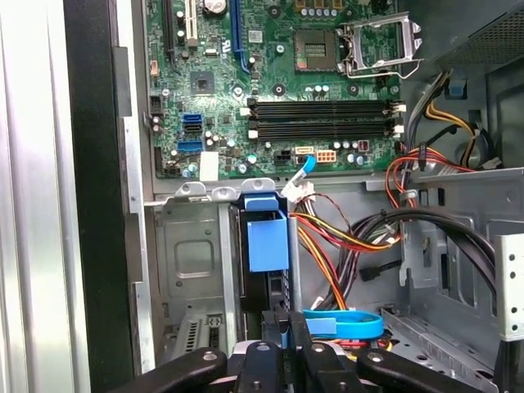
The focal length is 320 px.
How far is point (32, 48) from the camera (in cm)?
29.7
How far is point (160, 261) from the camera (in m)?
0.309
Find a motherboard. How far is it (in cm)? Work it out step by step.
Location: (254, 92)
Endpoints: (149, 90), (399, 90)
Span in pixels = 399 - 149 = 250 px
Real span ~ 24.2 cm
Distance = focal length * real span / span in pixels = 320 * 24.2 / 250 = 31.0 cm
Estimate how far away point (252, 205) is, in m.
0.160
